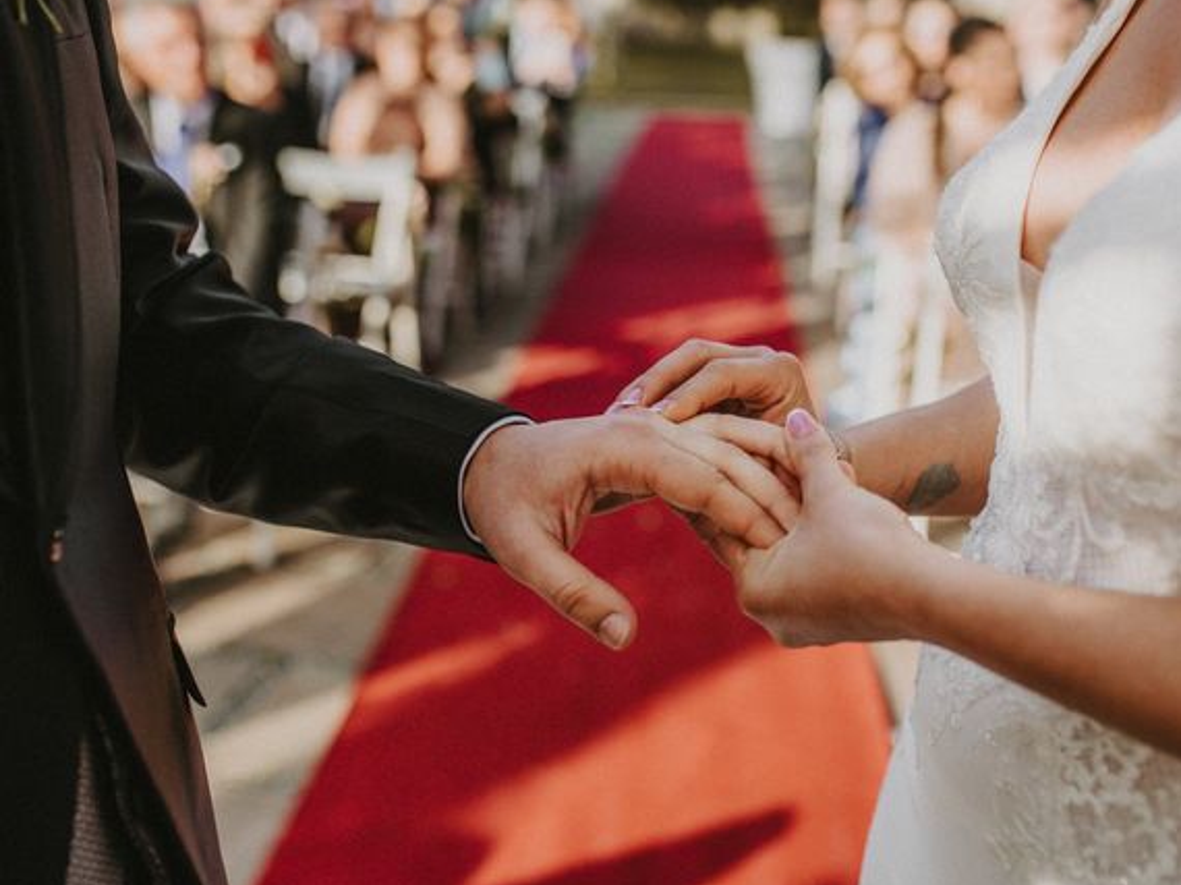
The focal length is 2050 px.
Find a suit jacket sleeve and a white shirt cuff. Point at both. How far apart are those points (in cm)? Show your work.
Suit jacket sleeve: pixel (266, 378), depth ≈ 118.1 cm
White shirt cuff: pixel (467, 469), depth ≈ 119.9 cm
Difference across the image ≈ 12.6 cm
Depth difference = 119.9 - 118.1 = 1.8 cm
Total distance = √(difference across the image² + depth difference²) = √(12.6² + 1.8²) = 12.7 cm
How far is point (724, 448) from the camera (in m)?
1.189
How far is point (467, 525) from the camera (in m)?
1.207
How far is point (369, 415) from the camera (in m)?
1.197
